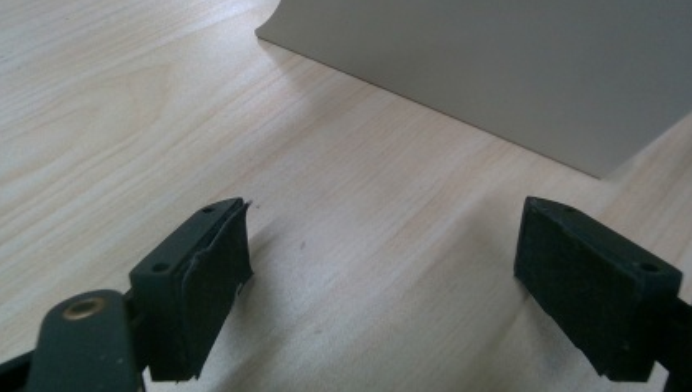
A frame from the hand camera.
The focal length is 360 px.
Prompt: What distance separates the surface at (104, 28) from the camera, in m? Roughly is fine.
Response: 0.15 m

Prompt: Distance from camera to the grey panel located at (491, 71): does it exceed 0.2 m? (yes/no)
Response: no

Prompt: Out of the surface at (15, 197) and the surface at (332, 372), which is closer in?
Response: the surface at (332, 372)

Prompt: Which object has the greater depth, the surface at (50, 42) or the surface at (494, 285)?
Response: the surface at (50, 42)

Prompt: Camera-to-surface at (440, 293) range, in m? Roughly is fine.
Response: 0.10 m

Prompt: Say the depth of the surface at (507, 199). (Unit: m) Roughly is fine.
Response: 0.12 m

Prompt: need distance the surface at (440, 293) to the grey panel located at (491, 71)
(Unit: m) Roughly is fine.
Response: 0.07 m

